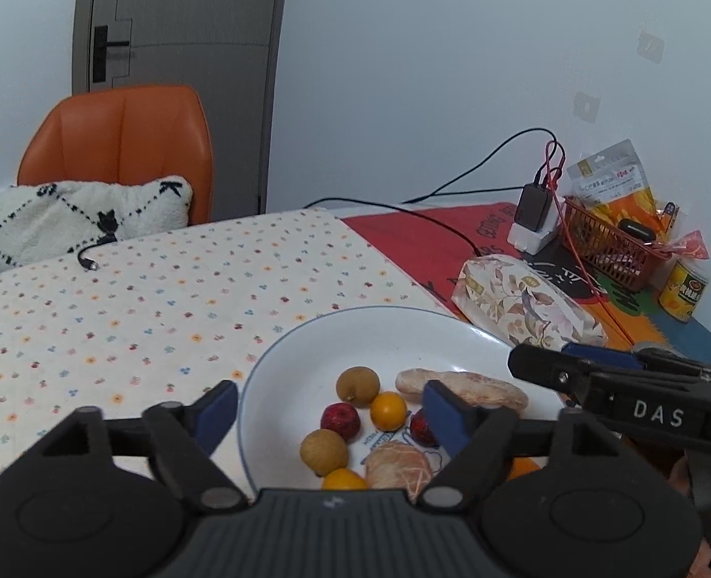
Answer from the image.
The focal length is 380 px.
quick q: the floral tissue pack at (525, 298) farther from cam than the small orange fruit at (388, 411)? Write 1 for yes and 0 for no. 1
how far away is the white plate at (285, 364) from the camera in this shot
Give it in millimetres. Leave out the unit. 230
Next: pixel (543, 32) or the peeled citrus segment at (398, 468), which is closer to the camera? peeled citrus segment at (398, 468)
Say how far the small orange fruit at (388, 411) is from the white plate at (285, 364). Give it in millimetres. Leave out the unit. 69
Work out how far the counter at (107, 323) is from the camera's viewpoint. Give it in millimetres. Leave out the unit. 270
